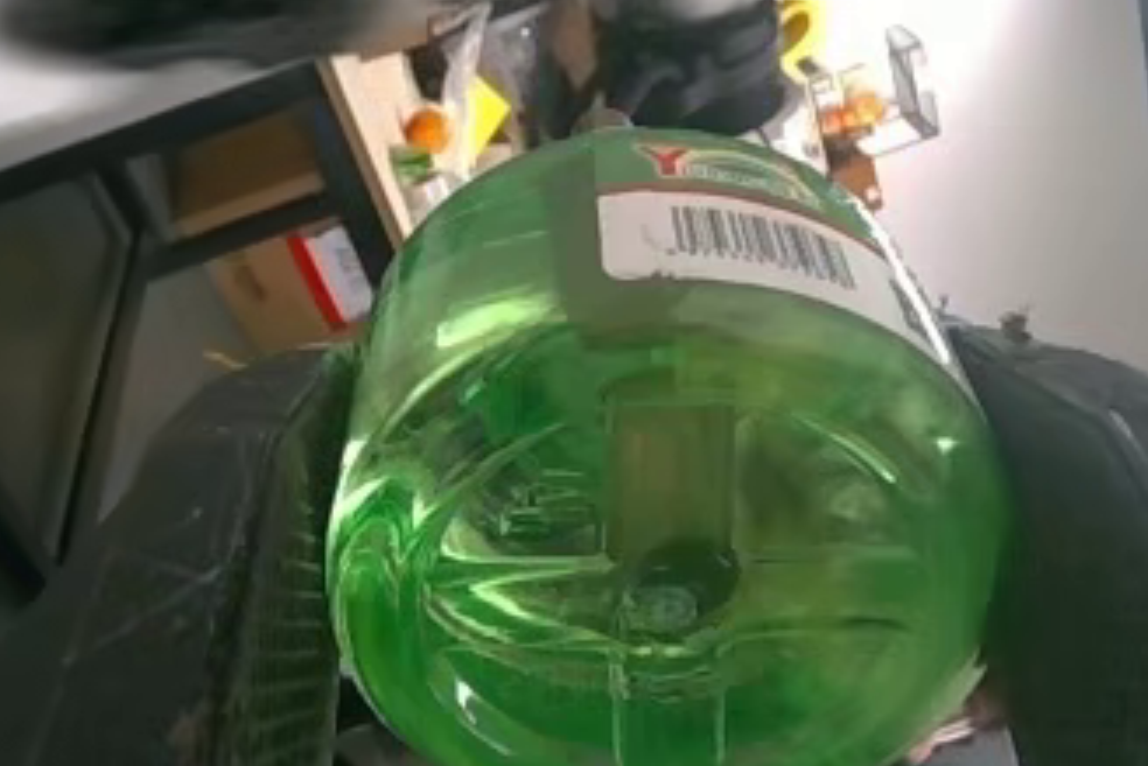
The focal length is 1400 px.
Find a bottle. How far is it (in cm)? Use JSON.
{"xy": [666, 526], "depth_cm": 8.4}
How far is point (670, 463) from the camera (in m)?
0.08
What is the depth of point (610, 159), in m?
0.10
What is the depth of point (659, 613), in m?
0.09
